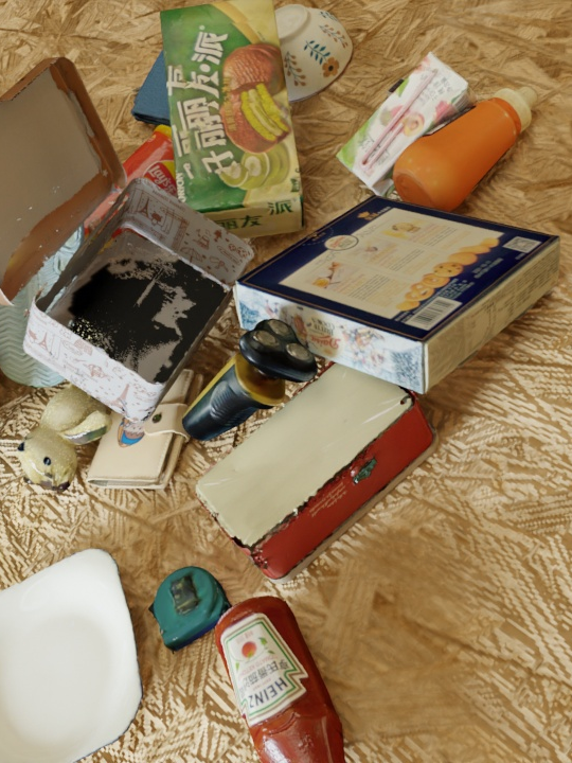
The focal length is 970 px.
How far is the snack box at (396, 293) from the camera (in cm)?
75.2
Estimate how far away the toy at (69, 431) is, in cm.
85.8
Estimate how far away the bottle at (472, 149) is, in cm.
84.0
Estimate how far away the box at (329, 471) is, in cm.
71.4
